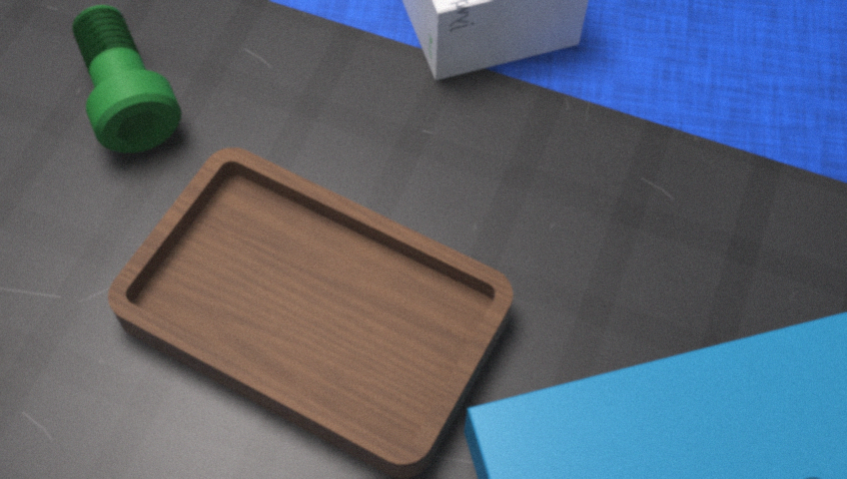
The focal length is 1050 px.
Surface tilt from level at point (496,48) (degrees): 90°
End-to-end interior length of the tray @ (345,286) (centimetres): 10.6cm
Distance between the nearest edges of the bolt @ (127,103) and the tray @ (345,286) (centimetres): 2.1cm
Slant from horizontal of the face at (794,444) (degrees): 0°
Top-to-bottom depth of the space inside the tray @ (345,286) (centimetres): 0.9cm
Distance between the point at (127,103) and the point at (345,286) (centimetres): 9.8cm
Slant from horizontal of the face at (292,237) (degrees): 0°
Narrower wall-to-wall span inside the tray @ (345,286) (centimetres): 6.2cm
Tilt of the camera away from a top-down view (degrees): 29°
